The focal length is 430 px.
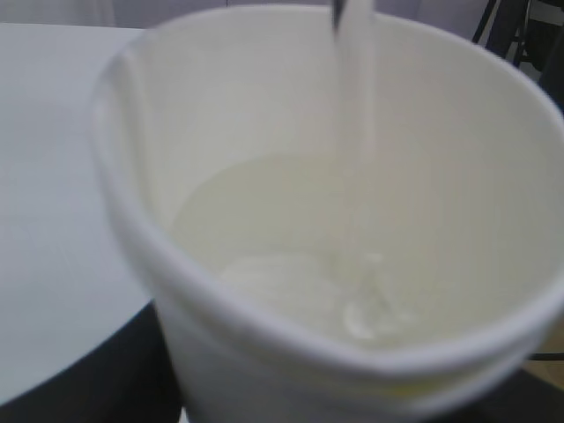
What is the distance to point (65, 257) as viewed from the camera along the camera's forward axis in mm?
263

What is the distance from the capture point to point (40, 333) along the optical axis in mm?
224

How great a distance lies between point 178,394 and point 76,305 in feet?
0.57

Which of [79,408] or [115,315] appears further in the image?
[115,315]

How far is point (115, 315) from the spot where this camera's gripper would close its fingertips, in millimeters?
149

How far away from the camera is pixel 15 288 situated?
24.3cm

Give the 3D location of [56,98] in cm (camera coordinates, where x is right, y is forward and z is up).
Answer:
(-20.9, 40.6, 9.2)

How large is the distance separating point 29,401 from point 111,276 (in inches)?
7.81

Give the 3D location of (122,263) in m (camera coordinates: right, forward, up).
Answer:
(-0.096, 0.262, -0.040)

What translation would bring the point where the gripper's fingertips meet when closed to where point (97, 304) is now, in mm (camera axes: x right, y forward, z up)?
(-103, 119, -27)

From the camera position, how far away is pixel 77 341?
0.22 m

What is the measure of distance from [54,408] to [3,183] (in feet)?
0.98

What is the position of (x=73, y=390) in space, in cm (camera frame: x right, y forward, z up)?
(-3.3, 6.9, -3.1)

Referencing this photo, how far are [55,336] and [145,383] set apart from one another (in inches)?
7.11

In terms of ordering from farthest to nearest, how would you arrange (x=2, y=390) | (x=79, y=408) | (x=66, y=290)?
(x=66, y=290) > (x=2, y=390) > (x=79, y=408)

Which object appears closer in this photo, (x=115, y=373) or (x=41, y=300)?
(x=115, y=373)

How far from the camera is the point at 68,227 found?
282 mm

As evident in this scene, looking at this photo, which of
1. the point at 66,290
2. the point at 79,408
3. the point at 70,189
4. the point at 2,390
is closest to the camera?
the point at 79,408

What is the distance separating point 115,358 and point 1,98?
409 millimetres

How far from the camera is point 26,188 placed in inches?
12.11

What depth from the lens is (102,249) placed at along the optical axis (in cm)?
26.9

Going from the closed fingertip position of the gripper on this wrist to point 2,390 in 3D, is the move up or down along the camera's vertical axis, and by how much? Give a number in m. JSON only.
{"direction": "down", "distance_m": 0.057}

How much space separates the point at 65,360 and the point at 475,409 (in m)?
0.21

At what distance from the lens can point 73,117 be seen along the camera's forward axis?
1.258 feet

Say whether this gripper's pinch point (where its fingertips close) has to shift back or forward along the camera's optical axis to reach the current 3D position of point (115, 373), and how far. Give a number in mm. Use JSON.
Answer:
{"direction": "back", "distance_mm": 46}

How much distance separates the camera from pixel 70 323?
229 mm

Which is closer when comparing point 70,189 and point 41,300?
point 41,300
